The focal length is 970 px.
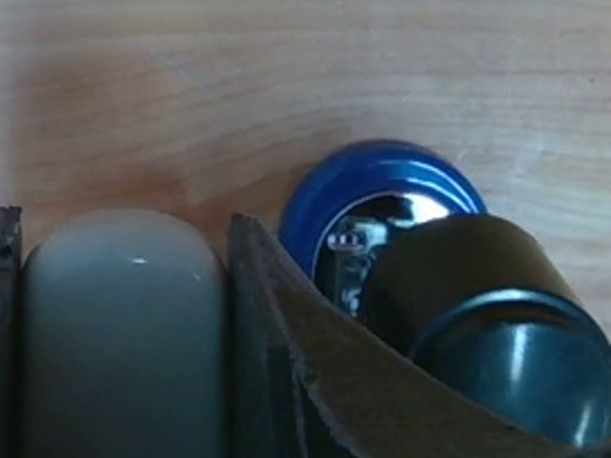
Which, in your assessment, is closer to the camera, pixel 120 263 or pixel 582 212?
pixel 120 263

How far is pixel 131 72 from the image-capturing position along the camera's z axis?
0.546ft

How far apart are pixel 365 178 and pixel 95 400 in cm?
6.9

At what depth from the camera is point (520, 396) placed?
0.118 metres

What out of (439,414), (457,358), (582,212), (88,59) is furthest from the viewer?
(582,212)

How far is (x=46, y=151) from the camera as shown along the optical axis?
16.6cm

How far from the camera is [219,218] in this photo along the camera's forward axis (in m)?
0.174

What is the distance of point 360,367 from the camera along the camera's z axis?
3.72 inches

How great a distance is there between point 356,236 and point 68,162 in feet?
0.168

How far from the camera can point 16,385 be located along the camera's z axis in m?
0.119

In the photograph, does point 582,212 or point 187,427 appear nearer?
point 187,427

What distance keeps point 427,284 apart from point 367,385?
3.6 cm

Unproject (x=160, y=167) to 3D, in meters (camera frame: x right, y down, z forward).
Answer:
(-0.026, -0.011, 0.171)

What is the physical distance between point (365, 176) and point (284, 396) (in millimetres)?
79

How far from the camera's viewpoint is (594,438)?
12.1 centimetres

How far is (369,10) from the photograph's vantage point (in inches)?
6.77

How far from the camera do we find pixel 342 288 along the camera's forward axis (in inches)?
6.71

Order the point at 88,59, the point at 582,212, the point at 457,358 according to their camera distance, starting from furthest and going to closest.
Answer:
the point at 582,212 > the point at 88,59 > the point at 457,358

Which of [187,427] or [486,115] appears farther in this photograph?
[486,115]

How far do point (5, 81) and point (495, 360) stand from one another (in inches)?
3.73

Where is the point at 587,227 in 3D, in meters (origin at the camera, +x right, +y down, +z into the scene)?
(0.050, -0.001, 0.187)

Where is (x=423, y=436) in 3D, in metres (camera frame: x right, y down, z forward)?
(0.008, 0.015, 0.077)
